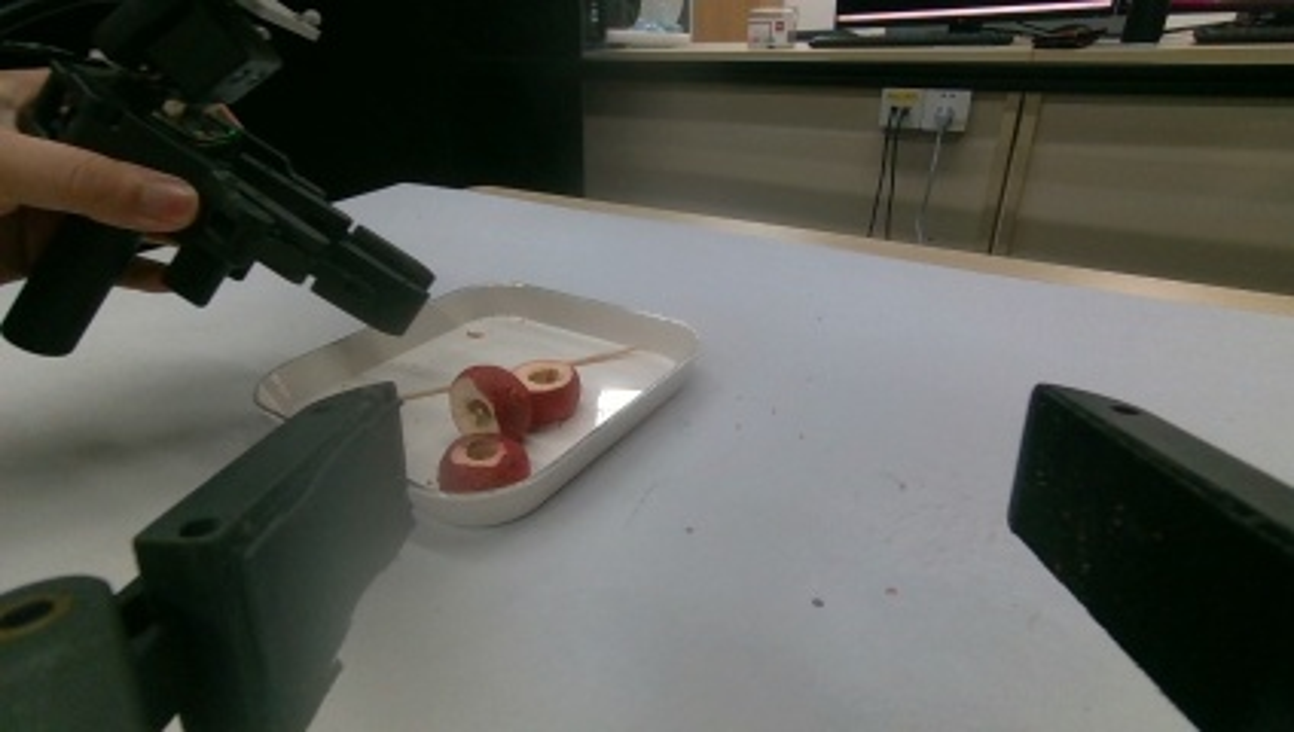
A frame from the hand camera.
the red apple slice at pixel column 483, row 462 span across ... 2.8 centimeters
depth order the thin wooden skewer at pixel column 621, row 352 vs the red apple slice at pixel column 483, row 462 - farther ... the thin wooden skewer
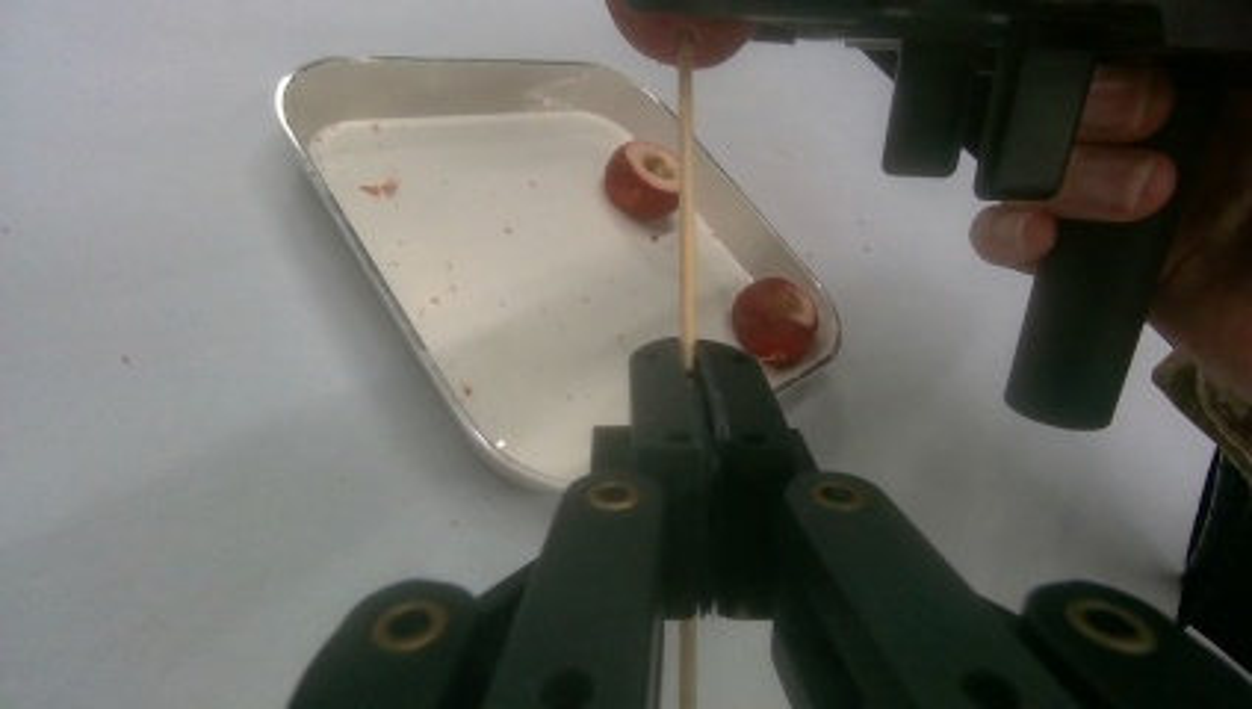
the cored red fruit at pixel column 772, row 311 span across ... 2.7 centimeters
